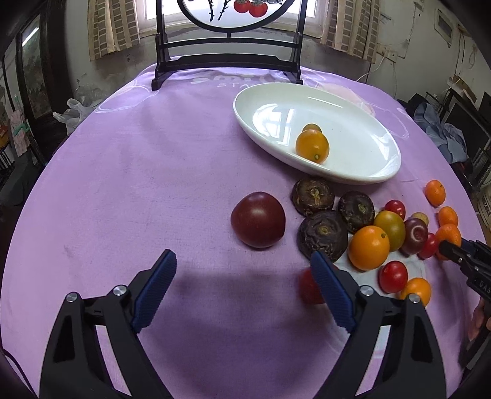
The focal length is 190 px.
Question: How broad is the dark red tomato seen at <257, 219>?
[A] 0.021 meters
[B] 0.040 meters
Answer: B

Question: Estimate depth: the dark red tomato seen at <257, 219>.
[A] 0.127 meters
[B] 0.065 meters
Answer: A

Question: Distance from the dark red tomato seen at <257, 219> to the cloth-covered table seen at <138, 171>?
[A] 0.095 meters
[B] 0.061 meters
[C] 0.149 meters
[D] 0.039 meters
Answer: C

Question: How much distance separates the camera from the cloth-covered table seen at <138, 171>?
[A] 0.128 meters
[B] 0.188 meters
Answer: B

